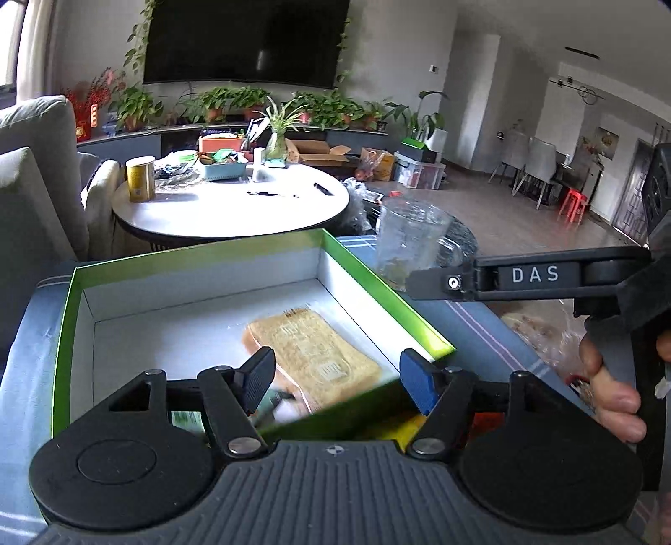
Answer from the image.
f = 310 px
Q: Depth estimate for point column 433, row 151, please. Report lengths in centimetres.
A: The depth of point column 433, row 151 is 280 centimeters.
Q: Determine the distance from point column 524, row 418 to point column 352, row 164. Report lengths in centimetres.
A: The distance of point column 524, row 418 from point column 352, row 164 is about 260 centimeters.
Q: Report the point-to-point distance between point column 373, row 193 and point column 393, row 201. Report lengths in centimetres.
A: Between point column 373, row 193 and point column 393, row 201, the distance is 88 centimeters.
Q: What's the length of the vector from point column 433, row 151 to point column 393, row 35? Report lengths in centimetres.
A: Point column 433, row 151 and point column 393, row 35 sit about 127 centimeters from each other.
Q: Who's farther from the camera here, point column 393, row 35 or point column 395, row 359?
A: In terms of distance to the camera, between point column 393, row 35 and point column 395, row 359 the larger belongs to point column 393, row 35.
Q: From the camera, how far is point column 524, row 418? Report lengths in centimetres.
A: From the lens, point column 524, row 418 is about 6 centimeters away.
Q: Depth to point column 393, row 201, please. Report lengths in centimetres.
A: From where the picture was taken, point column 393, row 201 is about 38 centimeters away.
